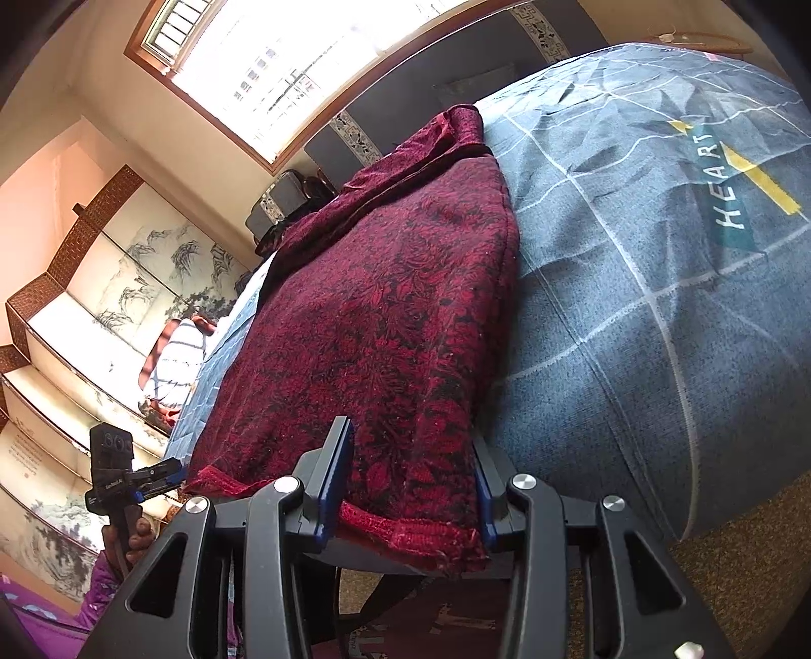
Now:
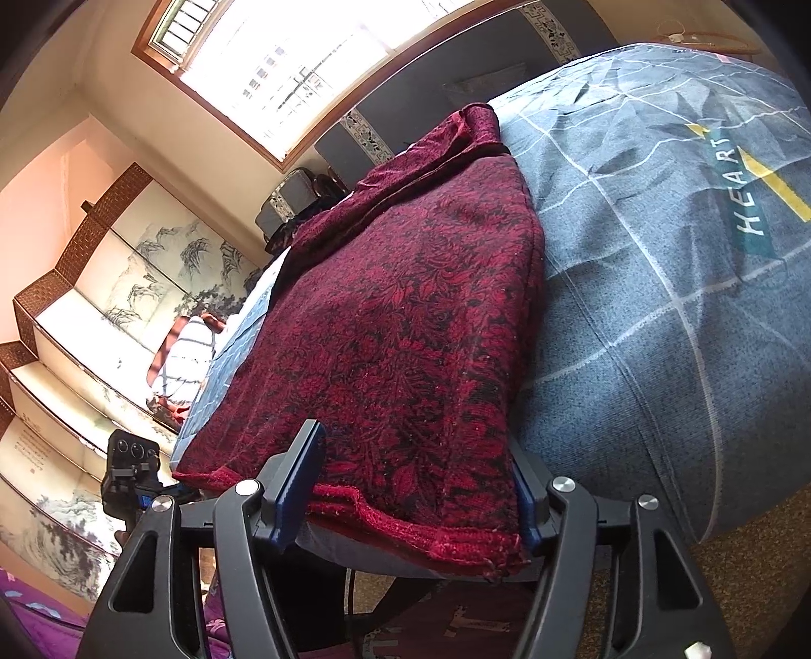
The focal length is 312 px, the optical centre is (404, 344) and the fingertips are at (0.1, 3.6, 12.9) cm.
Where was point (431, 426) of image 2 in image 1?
[403, 423]
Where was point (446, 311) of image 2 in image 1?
[422, 311]
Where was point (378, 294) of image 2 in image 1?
[358, 295]
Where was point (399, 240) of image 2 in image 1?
[380, 241]
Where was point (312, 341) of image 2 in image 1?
[295, 342]
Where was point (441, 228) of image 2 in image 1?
[421, 229]
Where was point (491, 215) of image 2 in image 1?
[468, 215]
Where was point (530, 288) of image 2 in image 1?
[501, 287]
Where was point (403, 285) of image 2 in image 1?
[382, 286]
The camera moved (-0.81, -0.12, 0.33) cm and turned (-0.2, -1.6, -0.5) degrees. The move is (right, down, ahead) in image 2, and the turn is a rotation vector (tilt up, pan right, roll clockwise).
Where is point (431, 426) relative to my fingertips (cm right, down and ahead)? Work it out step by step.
Same point in image 1: (403, 423)
Lens distortion: small
Without the rotation = (403, 423) rotated by (0.2, 1.6, 0.5) degrees = (411, 422)
Shift in x = 411 - 431 = -20 px
Pixels from centre = 411 - 404 = 7 px
Depth = (focal length × move right - pixels from centre × move ahead) / shift = (312 × (-0.81) - 7 × 0.33) / (-20) = (-252.72 - 2.31) / (-20) = -255.03 / (-20) = 12.8 cm
Right of the camera = (x - centre x) × depth / focal length = (431 - 404) × 12.8 / 312 = 1.1 cm
Down from the camera = (y - centre y) × depth / focal length = (426 - 344) × 12.8 / 312 = 3.4 cm
Offset = (right, down, depth) - fingertips = (1.1, 3.4, 12.8) - (0.1, 3.6, 12.9) = (1.0, -0.2, -0.1) cm
Would closing now pinch that exact spot? yes
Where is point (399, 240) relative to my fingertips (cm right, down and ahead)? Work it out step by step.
Same point in image 1: (380, 241)
Lens distortion: small
Without the rotation = (380, 241) rotated by (0.2, 1.6, 0.5) degrees = (390, 240)
Shift in x = 390 - 399 = -9 px, too small to triangulate
Estimated depth ≈ 25.0 cm
Right of the camera ≈ -0.4 cm
Down from the camera ≈ -8.6 cm
Offset = (right, down, depth) - fingertips = (-0.4, -8.6, 25.0) - (0.1, 3.6, 12.9) = (-0.5, -12.2, 12.1) cm
Would closing now pinch that exact spot? no
